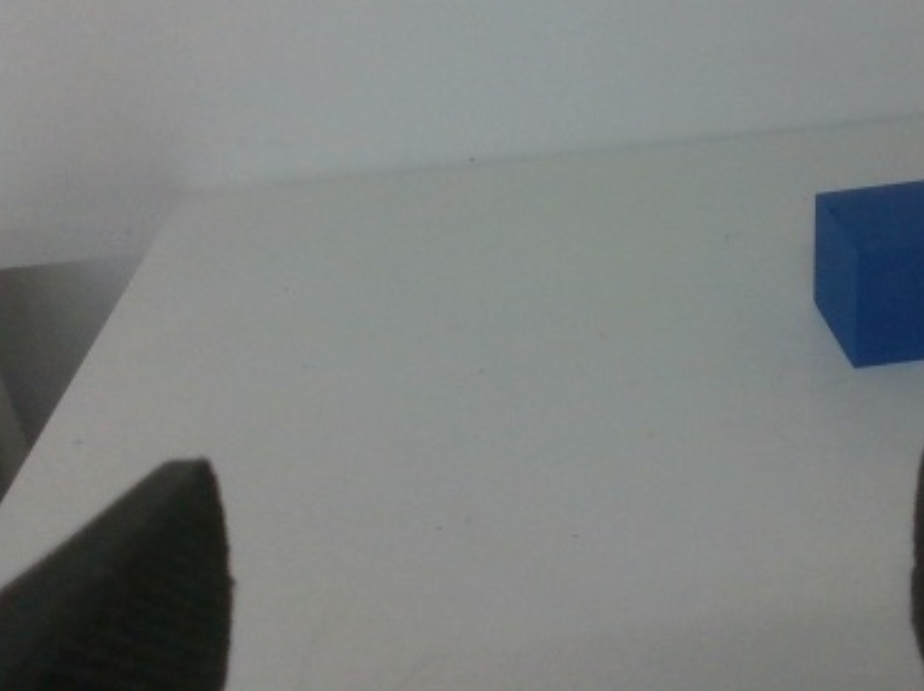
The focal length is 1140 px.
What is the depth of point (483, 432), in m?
0.427
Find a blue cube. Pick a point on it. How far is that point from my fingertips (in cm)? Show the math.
Where the fingertips would meet: pixel (580, 535), depth ≈ 11.9 cm
Blue cube: pixel (905, 240), depth ≈ 41.7 cm
Forward = object depth - fingertip depth = 41.7 - 11.9 = 29.8 cm
Right of the fingertips ≈ 12.8 cm
Down from the fingertips ≈ -3.0 cm
Distance = √(forward² + right² + down²) = √(29.8² + 12.8² + (-3.0)²) = 32.6 cm
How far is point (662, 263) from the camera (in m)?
0.529
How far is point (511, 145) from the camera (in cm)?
64.8
